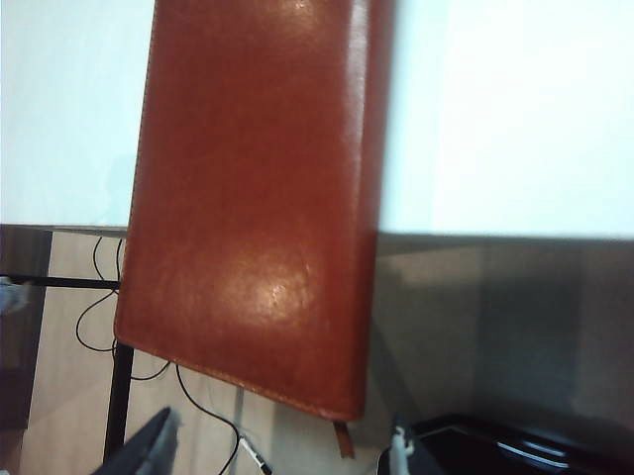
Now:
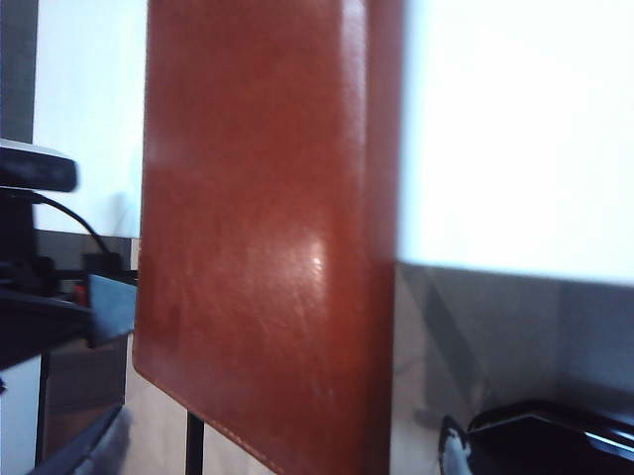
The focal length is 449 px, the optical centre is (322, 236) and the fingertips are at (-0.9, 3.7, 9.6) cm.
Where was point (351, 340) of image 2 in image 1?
[345, 284]
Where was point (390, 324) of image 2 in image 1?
[373, 276]
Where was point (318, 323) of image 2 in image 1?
[318, 273]
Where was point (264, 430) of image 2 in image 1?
[263, 367]
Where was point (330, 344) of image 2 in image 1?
[327, 286]
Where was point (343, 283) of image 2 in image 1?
[340, 241]
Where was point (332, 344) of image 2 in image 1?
[329, 286]
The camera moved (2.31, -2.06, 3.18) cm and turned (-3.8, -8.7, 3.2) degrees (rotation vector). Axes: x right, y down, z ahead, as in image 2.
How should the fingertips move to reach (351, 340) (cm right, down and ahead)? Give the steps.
Match in image 1: (345, 284)
Lens distortion: small
Corrected for the turn = (345, 284) rotated by (3.8, 8.7, -3.2) degrees = (416, 251)
Disparity in y = 251 − 340 = -89 px
Pixels from centre = 251 − 236 = 15 px
Depth = (focal length × move down − pixels from centre × move ahead) / disparity = (449 × (-2.06) − 15 × 3.18) / (-89) = (-924.94 − 47.7) / (-89) = -972.64 / (-89) = 10.9 cm
Right of the camera = (x − centre x) × depth / focal length = (351 − 322) × 10.9 / 449 = 0.7 cm
Down from the camera = (y − centre y) × depth / focal length = (340 − 236) × 10.9 / 449 = 2.5 cm
From the fingertips = (right, down, depth) − fingertips = (0.7, 2.5, 10.9) − (-0.9, 3.7, 9.6) = (1.6, -1.2, 1.3) cm
Would the fingertips close on that exact spot? no
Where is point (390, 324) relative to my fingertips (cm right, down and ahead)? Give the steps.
Match in image 1: (373, 276)
Lens distortion: small
Corrected for the turn = (373, 276) rotated by (3.8, 8.7, -3.2) degrees = (445, 242)
Disparity in y = 242 − 324 = -82 px
Pixels from centre = 242 − 236 = 6 px
Depth = (focal length × move down − pixels from centre × move ahead) / disparity = (449 × (-2.06) − 6 × 3.18) / (-82) = (-924.94 − 19.08) / (-82) = -944.02 / (-82) = 11.5 cm
Right of the camera = (x − centre x) × depth / focal length = (390 − 322) × 11.5 / 449 = 1.7 cm
Down from the camera = (y − centre y) × depth / focal length = (324 − 236) × 11.5 / 449 = 2.3 cm
From the fingertips = (right, down, depth) − fingertips = (1.7, 2.3, 11.5) − (-0.9, 3.7, 9.6) = (2.6, -1.4, 1.9) cm
Would the fingertips close on that exact spot? no
